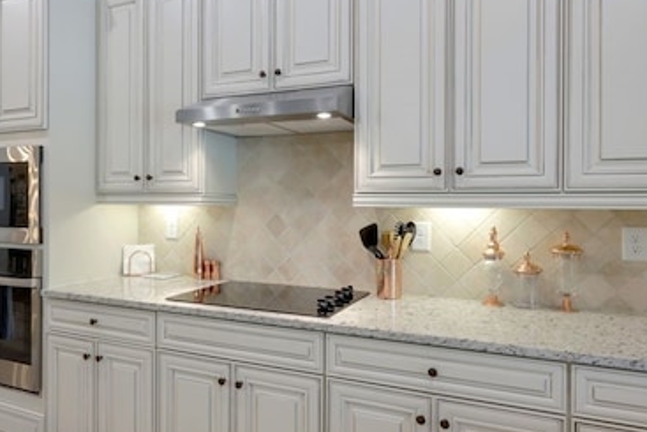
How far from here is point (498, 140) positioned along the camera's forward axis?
199cm

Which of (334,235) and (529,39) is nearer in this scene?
(529,39)

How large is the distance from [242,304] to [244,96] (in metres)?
0.93

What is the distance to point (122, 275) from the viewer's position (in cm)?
295

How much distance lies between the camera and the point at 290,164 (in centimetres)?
271

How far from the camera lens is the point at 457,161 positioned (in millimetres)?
2046

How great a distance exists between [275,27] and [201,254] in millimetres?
1271

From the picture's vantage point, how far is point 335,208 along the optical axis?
2.60 metres

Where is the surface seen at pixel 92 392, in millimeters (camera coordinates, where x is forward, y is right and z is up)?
(2426, -1050, -799)

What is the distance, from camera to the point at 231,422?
83.2 inches

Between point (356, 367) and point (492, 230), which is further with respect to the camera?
point (492, 230)

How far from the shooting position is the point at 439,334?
1.79 metres

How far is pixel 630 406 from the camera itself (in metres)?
1.57

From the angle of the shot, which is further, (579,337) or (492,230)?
(492,230)

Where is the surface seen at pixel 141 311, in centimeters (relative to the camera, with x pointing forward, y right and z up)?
(230, -78, -41)

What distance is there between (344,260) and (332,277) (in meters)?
0.11

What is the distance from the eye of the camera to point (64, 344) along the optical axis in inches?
98.3

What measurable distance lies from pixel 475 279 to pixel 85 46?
7.32 feet

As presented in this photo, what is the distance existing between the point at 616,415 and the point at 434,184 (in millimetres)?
947

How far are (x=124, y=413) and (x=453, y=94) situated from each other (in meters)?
1.92

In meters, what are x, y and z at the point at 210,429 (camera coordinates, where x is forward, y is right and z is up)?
(2.16, -0.45, -0.85)
